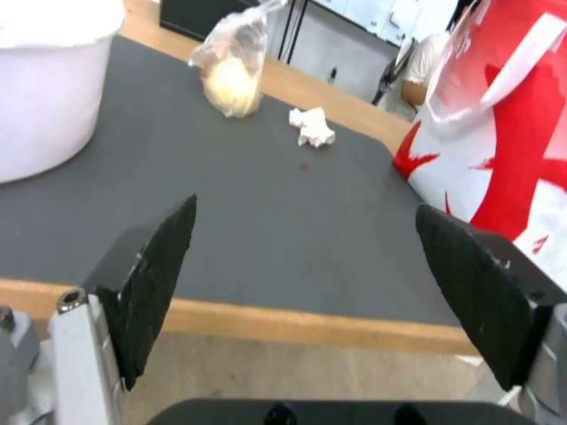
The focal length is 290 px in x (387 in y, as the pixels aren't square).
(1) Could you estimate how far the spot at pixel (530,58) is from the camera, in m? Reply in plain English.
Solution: The spot at pixel (530,58) has a depth from the camera of 0.319 m.
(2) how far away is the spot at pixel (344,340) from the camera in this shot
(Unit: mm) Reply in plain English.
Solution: The distance from the camera to the spot at pixel (344,340) is 261 mm.
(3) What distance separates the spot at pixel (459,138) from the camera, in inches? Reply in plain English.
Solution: Measured from the camera, the spot at pixel (459,138) is 16.6 in away.
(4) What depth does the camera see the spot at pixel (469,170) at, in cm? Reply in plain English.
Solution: The depth of the spot at pixel (469,170) is 40.9 cm.
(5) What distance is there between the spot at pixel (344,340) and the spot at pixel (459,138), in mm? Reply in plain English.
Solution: distance from the spot at pixel (344,340) to the spot at pixel (459,138) is roughly 311 mm
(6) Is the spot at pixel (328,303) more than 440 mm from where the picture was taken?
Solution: no
